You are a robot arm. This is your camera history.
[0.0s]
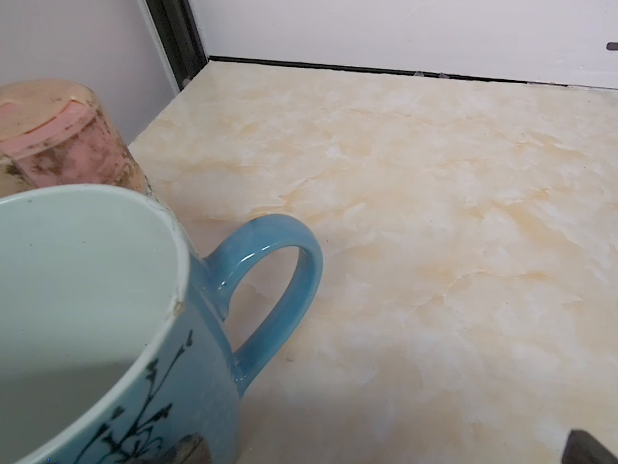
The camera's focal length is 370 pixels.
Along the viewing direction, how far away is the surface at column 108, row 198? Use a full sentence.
The camera sees the surface at column 108, row 198 at a depth of 123 mm.
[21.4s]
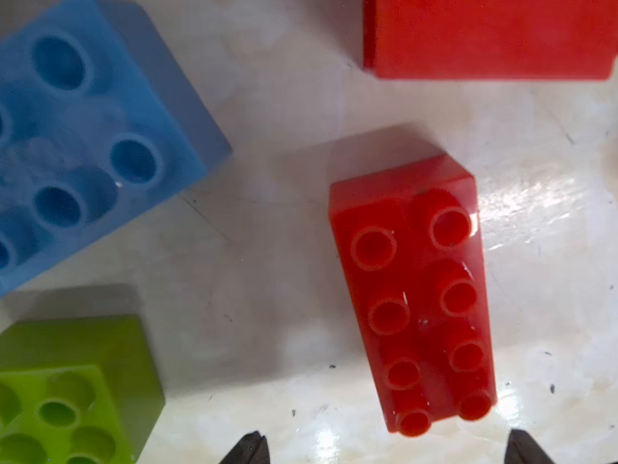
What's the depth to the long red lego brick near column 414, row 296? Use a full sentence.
The long red lego brick near column 414, row 296 is at a depth of 81 mm.
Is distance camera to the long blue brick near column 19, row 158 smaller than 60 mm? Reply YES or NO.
NO
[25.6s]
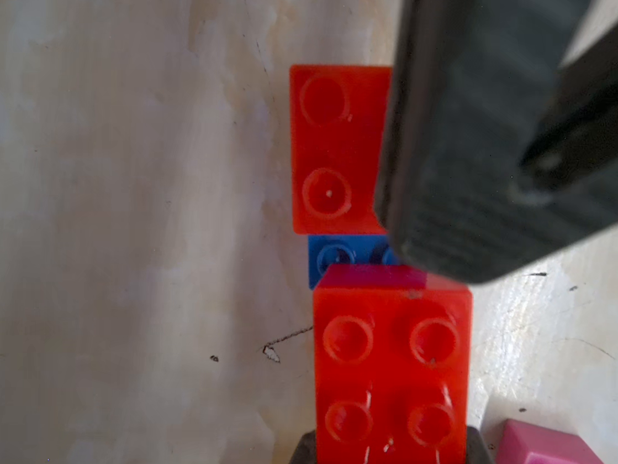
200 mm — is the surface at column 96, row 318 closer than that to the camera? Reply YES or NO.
YES
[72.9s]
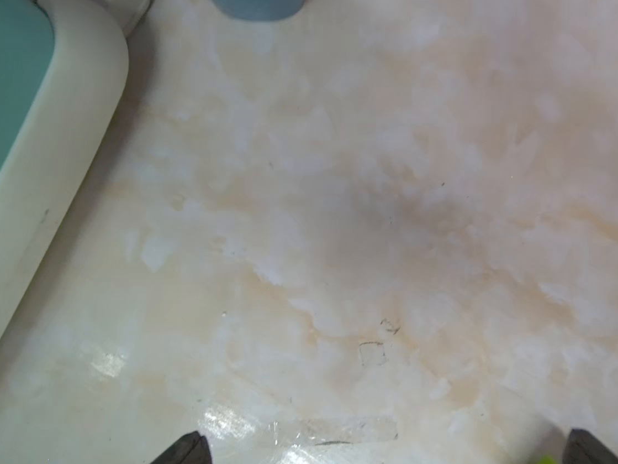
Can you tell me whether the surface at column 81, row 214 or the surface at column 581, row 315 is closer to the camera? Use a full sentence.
Between the surface at column 581, row 315 and the surface at column 81, row 214, the nearer to the camera turns out to be the surface at column 581, row 315.
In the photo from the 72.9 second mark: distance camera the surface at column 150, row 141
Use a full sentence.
The distance from the camera to the surface at column 150, row 141 is 207 mm.
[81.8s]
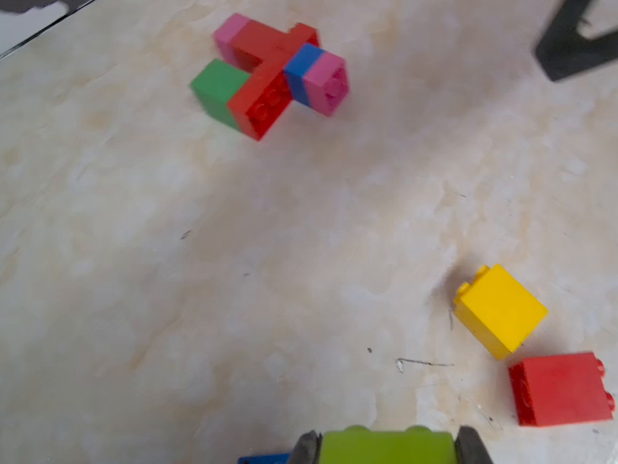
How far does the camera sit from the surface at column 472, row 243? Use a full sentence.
The distance from the camera to the surface at column 472, row 243 is 242 mm.
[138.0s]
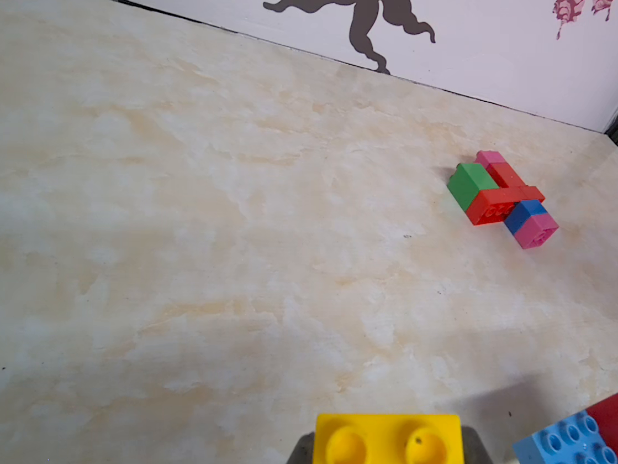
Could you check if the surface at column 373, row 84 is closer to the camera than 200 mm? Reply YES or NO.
NO
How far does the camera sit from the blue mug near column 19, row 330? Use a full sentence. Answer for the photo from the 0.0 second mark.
Along the camera's viewing axis, the blue mug near column 19, row 330 is 133 mm out.
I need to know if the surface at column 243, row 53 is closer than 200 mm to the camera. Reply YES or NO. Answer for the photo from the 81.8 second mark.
NO
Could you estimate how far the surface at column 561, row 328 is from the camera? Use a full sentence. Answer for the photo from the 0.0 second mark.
The estimated depth of the surface at column 561, row 328 from the camera is 175 mm.
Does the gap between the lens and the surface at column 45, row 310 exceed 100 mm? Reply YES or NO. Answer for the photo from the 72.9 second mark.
YES
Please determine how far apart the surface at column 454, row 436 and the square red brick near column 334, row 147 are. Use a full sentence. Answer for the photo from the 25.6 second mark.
Measured in 3D, the distance from the surface at column 454, row 436 to the square red brick near column 334, row 147 is 60 mm.
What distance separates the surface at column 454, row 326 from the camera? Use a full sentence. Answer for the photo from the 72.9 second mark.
The surface at column 454, row 326 appears at a camera distance of 178 mm.
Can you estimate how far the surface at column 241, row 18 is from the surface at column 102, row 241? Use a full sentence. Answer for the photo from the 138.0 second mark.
The surface at column 102, row 241 and the surface at column 241, row 18 sit about 363 mm from each other.
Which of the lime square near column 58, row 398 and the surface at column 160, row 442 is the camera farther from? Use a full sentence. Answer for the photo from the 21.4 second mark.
Out of the lime square near column 58, row 398 and the surface at column 160, row 442, the one further from the camera is the surface at column 160, row 442.
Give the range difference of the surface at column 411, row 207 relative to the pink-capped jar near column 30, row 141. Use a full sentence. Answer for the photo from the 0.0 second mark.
The distance from the camera to the surface at column 411, row 207 exceeds that to the pink-capped jar near column 30, row 141 by 118 mm.
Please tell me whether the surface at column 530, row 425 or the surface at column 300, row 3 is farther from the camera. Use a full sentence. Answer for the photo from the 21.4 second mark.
When the surface at column 530, row 425 and the surface at column 300, row 3 are compared by camera distance, the farther is the surface at column 530, row 425.
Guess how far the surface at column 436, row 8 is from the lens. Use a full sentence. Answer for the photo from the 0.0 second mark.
In camera coordinates, the surface at column 436, row 8 has a depth of 363 mm.
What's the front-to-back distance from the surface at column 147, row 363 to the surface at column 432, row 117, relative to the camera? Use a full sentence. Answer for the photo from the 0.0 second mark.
From the camera, the surface at column 432, row 117 is more distant than the surface at column 147, row 363 by 234 mm.
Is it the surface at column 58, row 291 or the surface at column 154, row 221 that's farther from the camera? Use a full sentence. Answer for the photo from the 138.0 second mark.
Of the surface at column 58, row 291 and the surface at column 154, row 221, the one sitting further away is the surface at column 154, row 221.
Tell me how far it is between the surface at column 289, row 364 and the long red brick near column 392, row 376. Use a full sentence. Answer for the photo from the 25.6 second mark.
The distance separating the surface at column 289, row 364 and the long red brick near column 392, row 376 is roughly 76 mm.
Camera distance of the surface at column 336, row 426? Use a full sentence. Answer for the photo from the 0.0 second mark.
The depth of the surface at column 336, row 426 is 164 mm.
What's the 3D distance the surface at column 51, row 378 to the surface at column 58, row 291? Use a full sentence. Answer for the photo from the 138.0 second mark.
In the real scene, the surface at column 51, row 378 and the surface at column 58, row 291 are separated by 48 mm, point to point.
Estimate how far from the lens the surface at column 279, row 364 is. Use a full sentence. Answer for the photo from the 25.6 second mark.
Measured from the camera, the surface at column 279, row 364 is 142 mm away.
